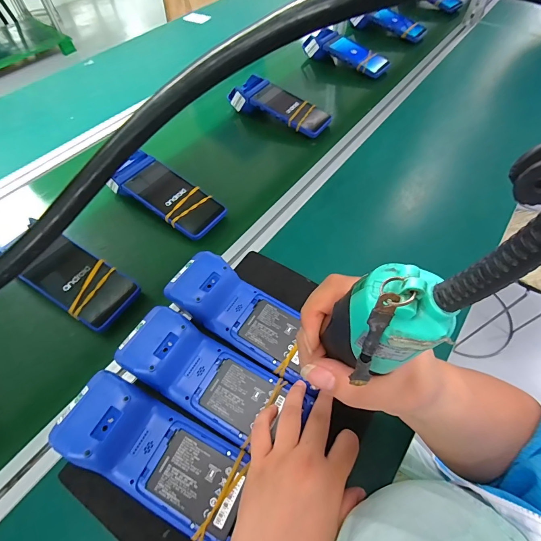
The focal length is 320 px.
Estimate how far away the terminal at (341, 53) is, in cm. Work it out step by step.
Edges: (305, 39), (389, 66)
Physical span ≈ 22.3 cm
Span in pixels = √((389 − 305)² + (66 − 39)²) = 88 px
Distance = focal length × physical span / span in pixels = 320 × 22.3 / 88 = 81.1 cm
